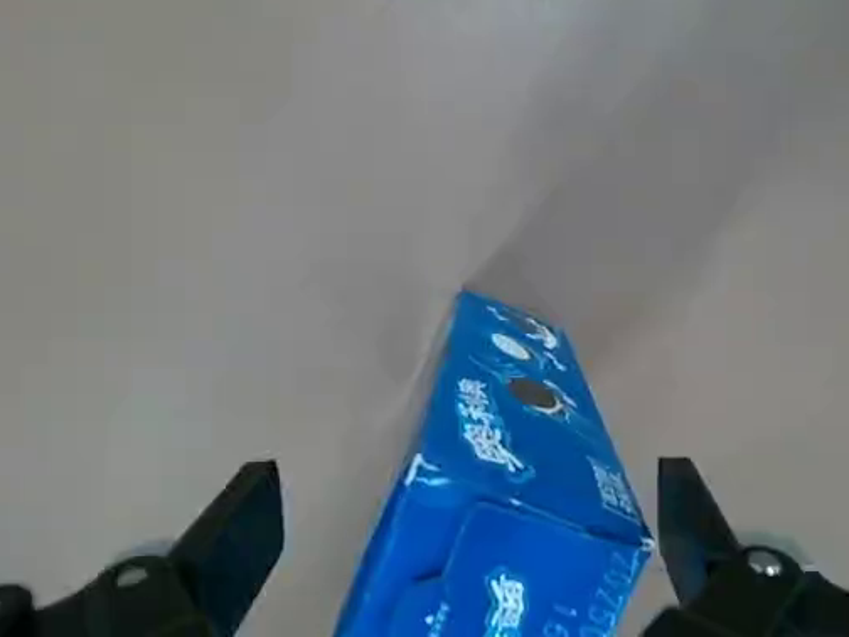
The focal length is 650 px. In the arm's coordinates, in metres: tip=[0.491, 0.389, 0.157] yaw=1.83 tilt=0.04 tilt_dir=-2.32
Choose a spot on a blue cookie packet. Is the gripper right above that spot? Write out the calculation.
Blue cookie packet: at (517, 444)
Going straight down, the gripper lands at: (475, 464)
Offset right in the picture ≈ 0.010 m
Offset up in the picture ≈ 0.007 m
Picture right, in the arm's axes = (cos(yaw), sin(yaw)) = (cos(1.83), sin(1.83)) = (-0.256, 0.967)
Picture up, in the arm's axes = (-sin(yaw), cos(yaw)) = (-0.967, -0.256)
Move = offset right × picture right + offset up × picture up = 0.010 × (-0.256, 0.967) + 0.007 × (-0.967, -0.256) = (-0.009, 0.008) m
New position = tip + move = (0.491, 0.389) + (-0.009, 0.008) = (0.482, 0.397) m
Length of the move = √((-0.009)² + 0.008²) = 0.012 m
Lined up (within 0.02 m)? 0.012 < 0.02, so yes
